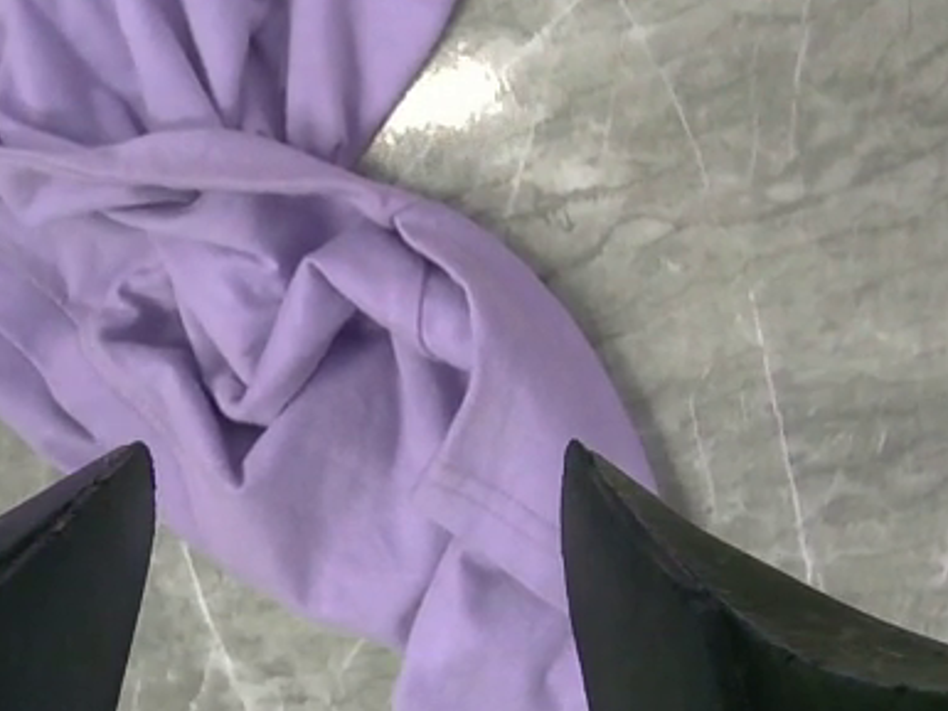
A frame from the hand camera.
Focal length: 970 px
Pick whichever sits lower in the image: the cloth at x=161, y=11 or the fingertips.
the fingertips
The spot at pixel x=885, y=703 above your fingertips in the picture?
no
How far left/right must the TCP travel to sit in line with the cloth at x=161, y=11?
left 0.06m
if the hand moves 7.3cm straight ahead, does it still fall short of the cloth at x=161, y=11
yes
